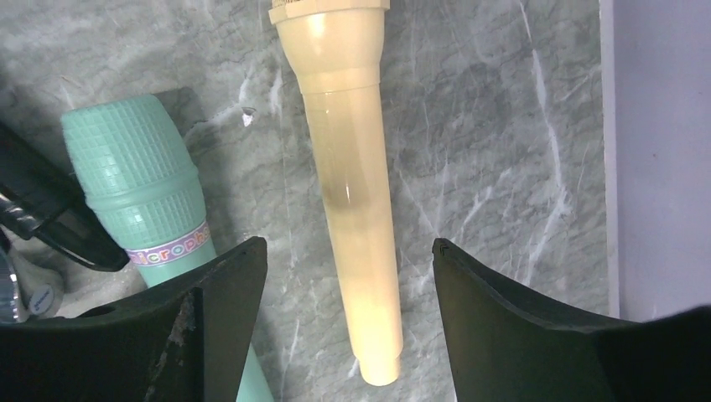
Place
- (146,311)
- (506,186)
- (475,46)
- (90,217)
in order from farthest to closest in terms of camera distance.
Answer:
(506,186) > (475,46) > (90,217) > (146,311)

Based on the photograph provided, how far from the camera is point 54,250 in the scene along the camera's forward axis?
185mm

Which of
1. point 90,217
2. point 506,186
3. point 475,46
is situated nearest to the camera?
point 90,217

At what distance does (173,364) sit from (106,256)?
0.124 meters

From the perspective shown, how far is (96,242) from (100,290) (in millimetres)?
46

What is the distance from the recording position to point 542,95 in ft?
0.673

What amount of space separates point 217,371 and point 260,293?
1.64 inches

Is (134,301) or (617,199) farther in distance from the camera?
(617,199)

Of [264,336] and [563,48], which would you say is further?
[264,336]

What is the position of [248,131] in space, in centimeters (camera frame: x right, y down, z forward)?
(-5.8, -3.5, 18.6)

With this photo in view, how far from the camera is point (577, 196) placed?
0.750 ft

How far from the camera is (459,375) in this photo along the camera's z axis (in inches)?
4.19

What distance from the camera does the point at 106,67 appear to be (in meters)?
0.168

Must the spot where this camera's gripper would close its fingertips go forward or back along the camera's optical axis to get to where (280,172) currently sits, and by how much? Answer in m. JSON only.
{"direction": "forward", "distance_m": 0.046}

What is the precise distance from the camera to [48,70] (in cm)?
16.5

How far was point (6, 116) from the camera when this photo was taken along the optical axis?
0.168m

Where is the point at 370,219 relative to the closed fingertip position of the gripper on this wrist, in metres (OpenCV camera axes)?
(0.010, -0.009, 0.024)

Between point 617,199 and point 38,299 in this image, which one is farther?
point 617,199

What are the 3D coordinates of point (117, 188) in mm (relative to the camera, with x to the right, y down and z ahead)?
(-99, -5, 146)

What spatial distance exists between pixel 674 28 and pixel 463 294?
210 mm

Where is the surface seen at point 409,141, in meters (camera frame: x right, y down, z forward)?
(0.026, -0.032, 0.201)

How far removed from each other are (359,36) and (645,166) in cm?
21.5

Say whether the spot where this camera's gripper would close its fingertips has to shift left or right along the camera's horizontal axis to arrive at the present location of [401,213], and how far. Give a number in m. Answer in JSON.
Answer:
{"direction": "right", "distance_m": 0.029}

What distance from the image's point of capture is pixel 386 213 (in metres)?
0.179

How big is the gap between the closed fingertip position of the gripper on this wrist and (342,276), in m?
0.046

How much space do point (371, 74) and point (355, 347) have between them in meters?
0.150

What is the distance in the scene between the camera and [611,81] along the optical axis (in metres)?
0.218
